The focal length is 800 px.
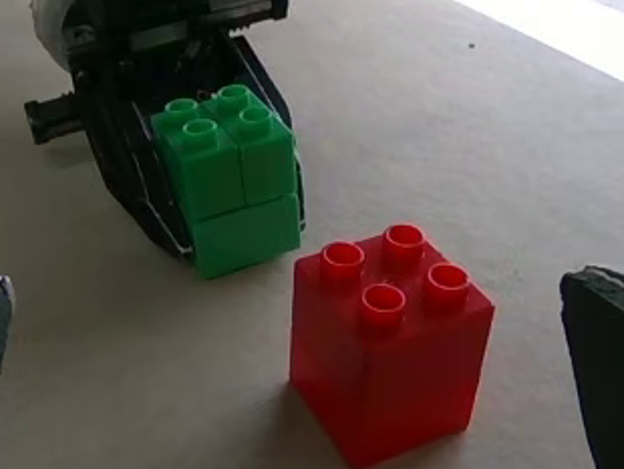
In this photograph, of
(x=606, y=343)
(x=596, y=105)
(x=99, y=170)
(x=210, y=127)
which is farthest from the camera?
(x=596, y=105)

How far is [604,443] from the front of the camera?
0.09 metres

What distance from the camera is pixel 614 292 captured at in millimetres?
94

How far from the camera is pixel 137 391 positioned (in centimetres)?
19.2

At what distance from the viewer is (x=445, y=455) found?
18.2cm

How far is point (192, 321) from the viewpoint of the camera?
0.699 feet

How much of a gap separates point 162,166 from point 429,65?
0.15 m

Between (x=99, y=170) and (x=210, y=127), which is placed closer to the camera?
(x=210, y=127)

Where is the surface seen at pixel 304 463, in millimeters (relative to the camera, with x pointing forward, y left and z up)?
(178, 2, -51)

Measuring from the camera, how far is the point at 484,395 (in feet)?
0.65

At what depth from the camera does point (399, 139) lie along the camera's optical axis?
29.0 cm

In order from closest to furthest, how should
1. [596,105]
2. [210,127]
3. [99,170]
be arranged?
[210,127], [99,170], [596,105]

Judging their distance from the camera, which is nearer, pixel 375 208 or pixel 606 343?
pixel 606 343

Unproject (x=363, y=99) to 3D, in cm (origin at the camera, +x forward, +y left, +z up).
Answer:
(31.3, -1.9, 5.3)

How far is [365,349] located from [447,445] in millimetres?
41

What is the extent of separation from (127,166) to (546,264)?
125mm

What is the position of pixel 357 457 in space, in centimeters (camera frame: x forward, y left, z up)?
(17.5, -0.9, -4.8)

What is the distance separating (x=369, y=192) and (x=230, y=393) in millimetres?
96

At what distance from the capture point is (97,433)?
180mm

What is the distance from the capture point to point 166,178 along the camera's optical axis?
0.754ft

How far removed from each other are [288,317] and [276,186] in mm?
35

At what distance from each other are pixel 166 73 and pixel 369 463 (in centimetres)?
14.9
